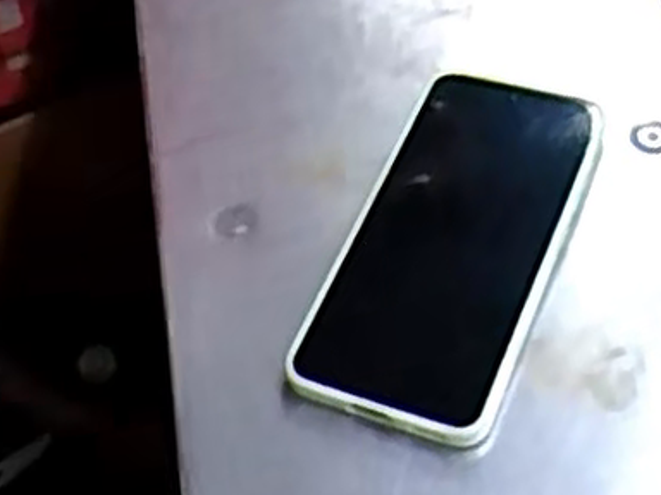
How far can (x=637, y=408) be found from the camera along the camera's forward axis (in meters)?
0.428

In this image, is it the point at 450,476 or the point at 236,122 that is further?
the point at 236,122

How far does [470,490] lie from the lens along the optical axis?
0.421 metres

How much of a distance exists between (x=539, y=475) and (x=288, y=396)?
92mm

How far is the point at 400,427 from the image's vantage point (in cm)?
42.7

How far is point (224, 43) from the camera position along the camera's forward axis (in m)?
0.570

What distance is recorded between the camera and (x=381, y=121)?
519mm

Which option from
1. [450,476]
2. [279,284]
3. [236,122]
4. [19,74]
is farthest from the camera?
[19,74]

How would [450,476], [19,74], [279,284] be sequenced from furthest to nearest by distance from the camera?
[19,74] → [279,284] → [450,476]

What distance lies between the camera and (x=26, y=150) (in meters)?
0.884

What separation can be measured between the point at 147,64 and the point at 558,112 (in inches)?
7.66

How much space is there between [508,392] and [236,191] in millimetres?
148

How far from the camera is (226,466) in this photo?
0.431m

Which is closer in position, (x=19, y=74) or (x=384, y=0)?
(x=384, y=0)

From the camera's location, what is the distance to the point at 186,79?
55.9 cm

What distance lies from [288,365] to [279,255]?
0.057m

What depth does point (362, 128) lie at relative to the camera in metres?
0.520

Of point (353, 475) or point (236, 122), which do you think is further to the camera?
point (236, 122)

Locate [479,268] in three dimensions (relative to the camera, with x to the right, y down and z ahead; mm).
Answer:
(54, 8, 451)

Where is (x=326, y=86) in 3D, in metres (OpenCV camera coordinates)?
(-0.002, -0.071, 0.538)

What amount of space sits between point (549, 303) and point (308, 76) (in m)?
0.160

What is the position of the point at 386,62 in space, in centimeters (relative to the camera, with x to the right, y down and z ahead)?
(2.5, -8.3, 54.3)

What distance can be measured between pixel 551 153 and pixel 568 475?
0.428 ft
